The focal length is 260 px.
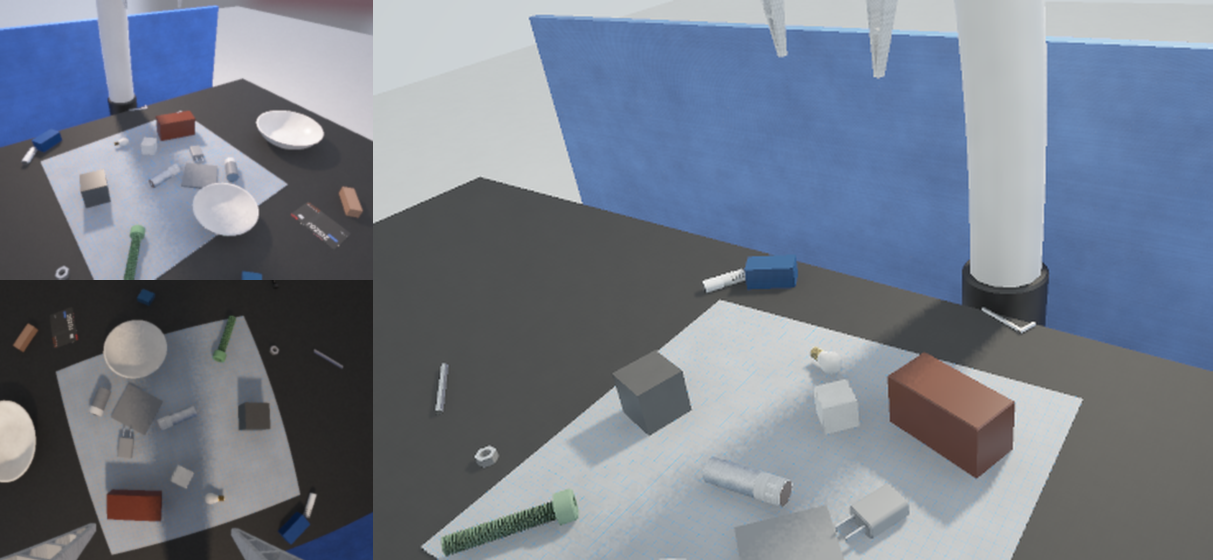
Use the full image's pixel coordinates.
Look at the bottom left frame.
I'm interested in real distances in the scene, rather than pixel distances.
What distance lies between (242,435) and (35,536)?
0.47 m

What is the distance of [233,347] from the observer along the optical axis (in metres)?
0.50

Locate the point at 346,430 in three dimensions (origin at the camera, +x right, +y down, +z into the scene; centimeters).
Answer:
(35.9, 1.4, 50.5)

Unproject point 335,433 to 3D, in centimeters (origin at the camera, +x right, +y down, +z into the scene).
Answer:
(32.6, 2.1, 50.2)

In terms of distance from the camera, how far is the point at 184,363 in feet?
1.59

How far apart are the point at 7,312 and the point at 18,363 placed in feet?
0.49

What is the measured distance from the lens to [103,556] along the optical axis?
1.445 ft

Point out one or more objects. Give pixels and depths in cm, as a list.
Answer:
- block [134,505]: 40.4 cm
- battery [177,417]: 45.4 cm
- cube [182,476]: 43.6 cm
- charger [125,446]: 44.8 cm
- bulb [213,498]: 44.7 cm
- tile [136,409]: 46.6 cm

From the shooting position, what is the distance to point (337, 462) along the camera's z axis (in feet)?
1.63

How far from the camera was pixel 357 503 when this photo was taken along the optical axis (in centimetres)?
49.3

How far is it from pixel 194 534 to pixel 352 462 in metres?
0.39

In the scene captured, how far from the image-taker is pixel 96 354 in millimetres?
477

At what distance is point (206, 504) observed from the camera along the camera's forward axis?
1.523 ft

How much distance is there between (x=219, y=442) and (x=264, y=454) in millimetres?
93

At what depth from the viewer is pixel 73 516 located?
444 mm
